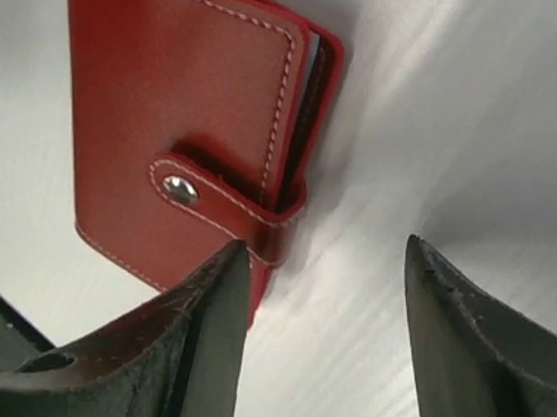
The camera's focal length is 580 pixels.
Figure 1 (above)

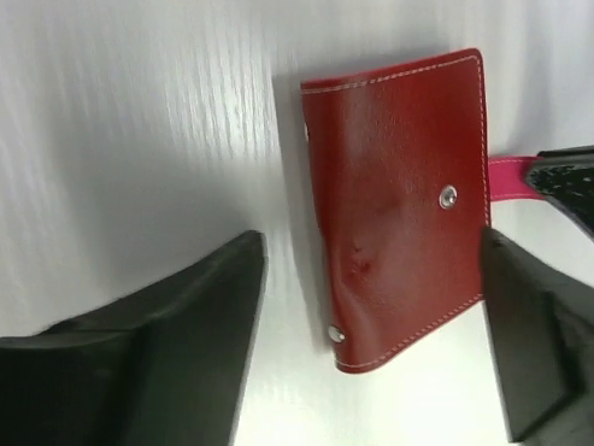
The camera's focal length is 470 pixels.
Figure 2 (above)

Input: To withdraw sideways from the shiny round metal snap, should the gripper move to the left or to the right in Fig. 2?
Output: left
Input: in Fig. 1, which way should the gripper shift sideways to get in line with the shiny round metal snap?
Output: left
